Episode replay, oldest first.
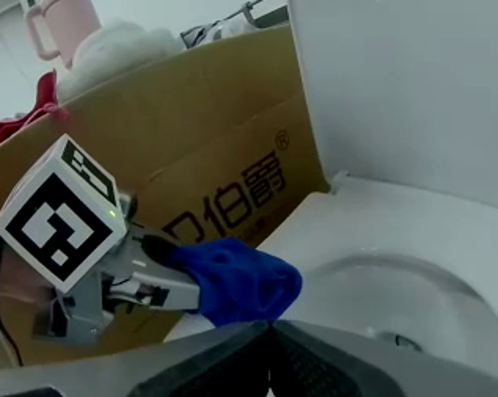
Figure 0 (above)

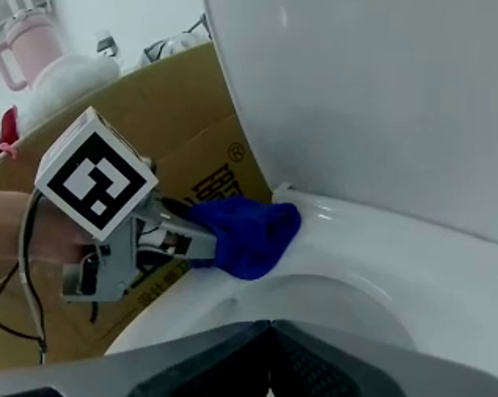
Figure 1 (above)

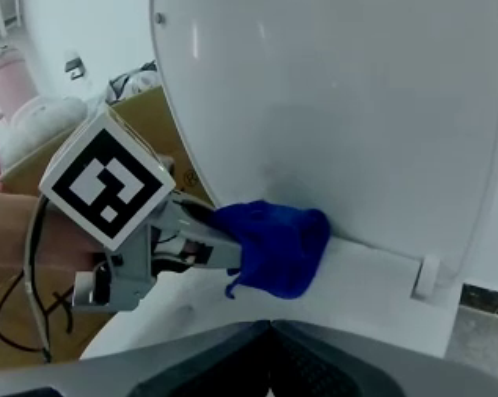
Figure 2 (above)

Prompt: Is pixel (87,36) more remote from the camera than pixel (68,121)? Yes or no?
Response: Yes.

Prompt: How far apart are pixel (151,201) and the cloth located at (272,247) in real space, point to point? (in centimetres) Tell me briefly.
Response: About 11.7 cm, straight-line.

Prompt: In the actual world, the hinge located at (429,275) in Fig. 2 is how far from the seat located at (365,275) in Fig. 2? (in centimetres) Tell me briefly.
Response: roughly 6.0 cm

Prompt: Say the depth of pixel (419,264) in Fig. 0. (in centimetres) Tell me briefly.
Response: 20.3 cm or so.

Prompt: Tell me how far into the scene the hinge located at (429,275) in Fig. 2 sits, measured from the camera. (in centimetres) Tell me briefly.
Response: I'd say 16.9 cm.

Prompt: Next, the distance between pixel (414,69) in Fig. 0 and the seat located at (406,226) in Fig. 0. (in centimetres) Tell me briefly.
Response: About 15.8 cm, straight-line.

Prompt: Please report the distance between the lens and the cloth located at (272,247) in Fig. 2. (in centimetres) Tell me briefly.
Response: About 21.9 cm from the camera.

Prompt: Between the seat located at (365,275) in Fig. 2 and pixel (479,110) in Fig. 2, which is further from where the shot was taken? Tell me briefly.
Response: It would be the seat located at (365,275) in Fig. 2.

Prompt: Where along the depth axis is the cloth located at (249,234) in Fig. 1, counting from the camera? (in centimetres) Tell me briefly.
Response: Looks like 24.1 cm.

